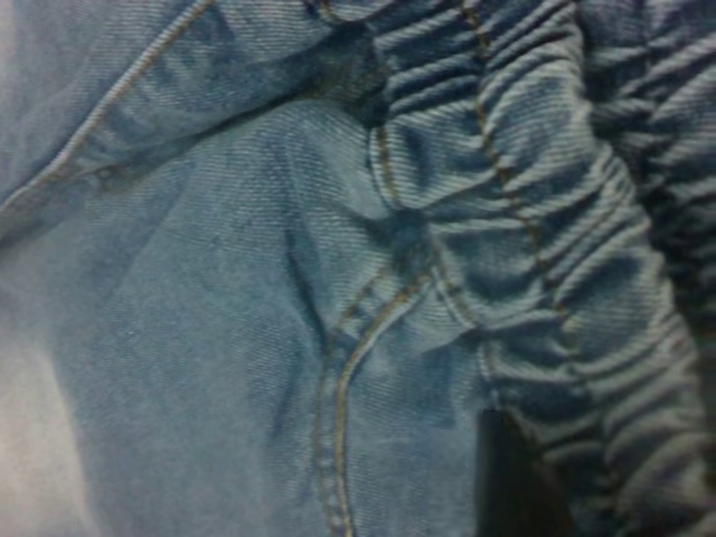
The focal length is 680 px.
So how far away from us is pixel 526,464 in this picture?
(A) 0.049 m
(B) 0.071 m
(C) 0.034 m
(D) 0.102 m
D
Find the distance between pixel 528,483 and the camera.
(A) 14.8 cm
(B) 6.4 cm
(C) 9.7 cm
C
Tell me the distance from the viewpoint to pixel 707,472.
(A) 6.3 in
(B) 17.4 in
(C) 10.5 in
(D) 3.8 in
D
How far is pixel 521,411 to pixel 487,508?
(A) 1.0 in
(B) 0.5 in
A
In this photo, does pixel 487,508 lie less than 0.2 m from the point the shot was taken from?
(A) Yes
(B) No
A
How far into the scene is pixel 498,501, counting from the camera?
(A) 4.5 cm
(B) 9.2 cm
B
